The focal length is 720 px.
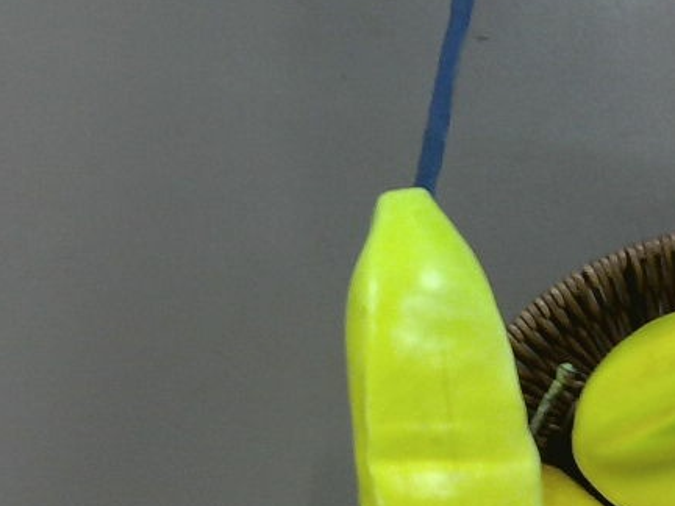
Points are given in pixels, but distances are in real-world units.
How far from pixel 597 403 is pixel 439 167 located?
124mm

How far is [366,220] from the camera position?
1.047 ft

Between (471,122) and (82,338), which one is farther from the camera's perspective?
(82,338)

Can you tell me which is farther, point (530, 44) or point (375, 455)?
point (530, 44)

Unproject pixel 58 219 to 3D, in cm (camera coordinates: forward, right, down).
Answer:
(34.6, -12.8, -1.5)

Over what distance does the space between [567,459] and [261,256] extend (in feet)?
0.51

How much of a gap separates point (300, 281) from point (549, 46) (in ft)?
0.49

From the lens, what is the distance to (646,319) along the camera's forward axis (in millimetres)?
265

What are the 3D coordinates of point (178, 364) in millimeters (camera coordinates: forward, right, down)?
(329, -71, 50)

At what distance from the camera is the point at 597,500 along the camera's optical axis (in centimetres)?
24.2

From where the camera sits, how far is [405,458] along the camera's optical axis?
0.405ft

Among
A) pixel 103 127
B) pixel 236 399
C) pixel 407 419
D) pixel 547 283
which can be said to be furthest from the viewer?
pixel 103 127

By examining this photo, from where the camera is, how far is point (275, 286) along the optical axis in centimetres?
32.4

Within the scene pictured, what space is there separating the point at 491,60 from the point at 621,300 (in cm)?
12.2

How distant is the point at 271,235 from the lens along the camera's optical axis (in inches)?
12.85

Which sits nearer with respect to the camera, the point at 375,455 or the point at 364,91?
the point at 375,455

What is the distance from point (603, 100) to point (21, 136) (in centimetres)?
26.6

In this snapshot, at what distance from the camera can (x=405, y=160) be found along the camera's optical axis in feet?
1.04

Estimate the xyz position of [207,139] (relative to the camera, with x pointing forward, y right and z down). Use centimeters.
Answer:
(33.6, -5.9, -5.1)

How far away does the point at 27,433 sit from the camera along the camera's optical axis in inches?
13.36

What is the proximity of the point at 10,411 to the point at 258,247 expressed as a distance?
0.453 ft

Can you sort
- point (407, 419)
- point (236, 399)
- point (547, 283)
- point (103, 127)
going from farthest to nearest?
point (103, 127)
point (236, 399)
point (547, 283)
point (407, 419)

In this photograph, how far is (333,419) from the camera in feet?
1.03
